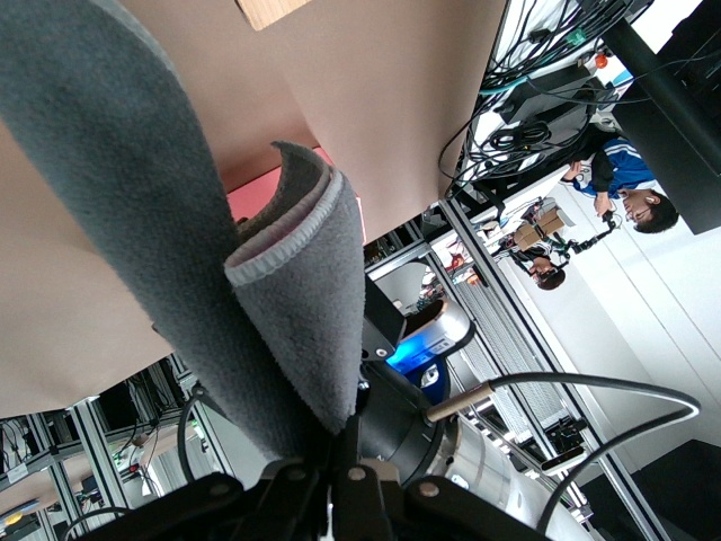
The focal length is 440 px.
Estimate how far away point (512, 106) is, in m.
0.886
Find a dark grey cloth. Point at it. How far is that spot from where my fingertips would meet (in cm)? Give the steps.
Where the fingertips would meet: at (336, 440), depth ≈ 16.4 cm
Dark grey cloth: at (96, 109), depth ≈ 11.0 cm
Ahead = object depth − fingertip depth = 11.0 − 16.4 = -5.4 cm
Right of the fingertips ≈ -5.8 cm
Down from the fingertips ≈ -10.4 cm
Straight-line distance = √(ahead² + right² + down²) = √((-5.4)² + (-5.8)² + (-10.4)²) = 13.1 cm
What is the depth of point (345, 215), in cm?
14.0
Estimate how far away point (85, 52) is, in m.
0.108
